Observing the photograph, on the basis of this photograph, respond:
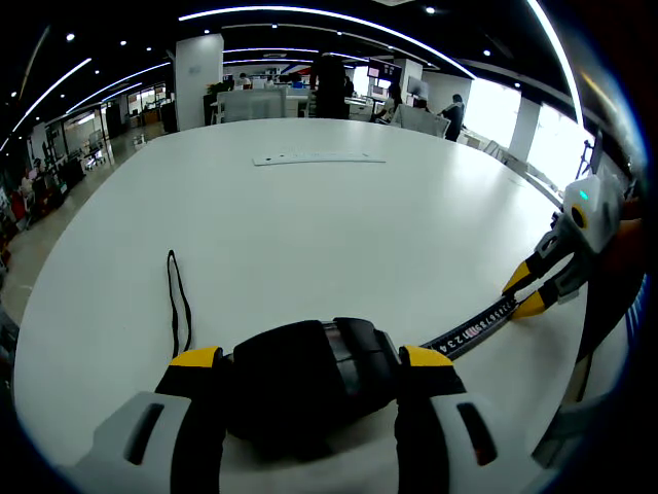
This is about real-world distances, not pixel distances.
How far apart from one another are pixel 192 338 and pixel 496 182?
0.963 metres

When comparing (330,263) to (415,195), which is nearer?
(330,263)

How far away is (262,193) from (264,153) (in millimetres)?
192

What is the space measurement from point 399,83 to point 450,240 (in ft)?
13.526

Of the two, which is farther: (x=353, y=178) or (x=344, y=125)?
(x=344, y=125)

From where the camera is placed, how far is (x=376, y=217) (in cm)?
28.2

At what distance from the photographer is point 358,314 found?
173 mm

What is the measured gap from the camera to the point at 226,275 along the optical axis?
0.617 ft

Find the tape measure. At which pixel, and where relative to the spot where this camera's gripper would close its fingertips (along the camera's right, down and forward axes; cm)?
[309,386], offset (-0.7, -1.3, -5.2)

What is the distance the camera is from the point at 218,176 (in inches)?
13.38

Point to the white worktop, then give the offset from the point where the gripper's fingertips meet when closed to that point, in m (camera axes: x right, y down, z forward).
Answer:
(309,216), offset (-0.016, -0.103, 0.152)

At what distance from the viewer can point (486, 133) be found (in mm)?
3645

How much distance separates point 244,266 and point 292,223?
0.270ft

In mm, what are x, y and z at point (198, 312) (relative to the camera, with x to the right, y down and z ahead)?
(-101, 50, 156)

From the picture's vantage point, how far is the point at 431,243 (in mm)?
253

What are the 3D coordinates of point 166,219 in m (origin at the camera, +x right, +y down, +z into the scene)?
(-0.211, -0.045, 0.240)

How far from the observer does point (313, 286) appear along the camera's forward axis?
189 mm

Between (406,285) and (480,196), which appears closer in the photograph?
(406,285)

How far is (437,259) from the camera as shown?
232 mm
